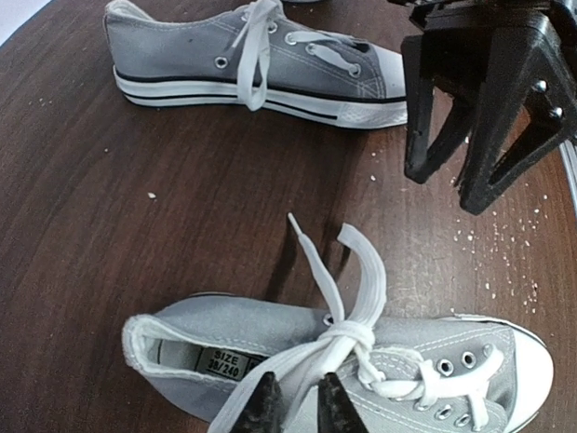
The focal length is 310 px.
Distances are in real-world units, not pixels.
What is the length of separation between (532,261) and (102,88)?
399mm

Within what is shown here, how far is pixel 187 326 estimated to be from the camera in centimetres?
10.3

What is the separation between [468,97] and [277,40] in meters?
0.12

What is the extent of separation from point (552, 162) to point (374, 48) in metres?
0.28

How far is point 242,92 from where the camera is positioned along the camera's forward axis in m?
0.18

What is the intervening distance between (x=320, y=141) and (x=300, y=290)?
0.362 feet

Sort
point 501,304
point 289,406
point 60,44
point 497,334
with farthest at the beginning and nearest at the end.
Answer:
point 60,44 > point 501,304 > point 497,334 > point 289,406

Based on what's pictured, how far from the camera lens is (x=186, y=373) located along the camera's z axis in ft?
0.30

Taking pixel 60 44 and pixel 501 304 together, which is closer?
pixel 501 304

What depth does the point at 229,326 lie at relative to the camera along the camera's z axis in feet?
0.37

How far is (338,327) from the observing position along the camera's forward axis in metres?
0.11

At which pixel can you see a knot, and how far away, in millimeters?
(349, 337), 108 millimeters

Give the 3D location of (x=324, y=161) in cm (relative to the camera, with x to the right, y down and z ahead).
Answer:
(2.5, -3.9, 21.8)

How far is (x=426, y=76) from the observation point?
0.14 metres

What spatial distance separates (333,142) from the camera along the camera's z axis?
227 millimetres

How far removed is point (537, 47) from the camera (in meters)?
0.08

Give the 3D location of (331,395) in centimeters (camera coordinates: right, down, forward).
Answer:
(1.2, 4.8, 7.5)

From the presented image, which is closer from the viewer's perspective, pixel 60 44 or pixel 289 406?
pixel 289 406
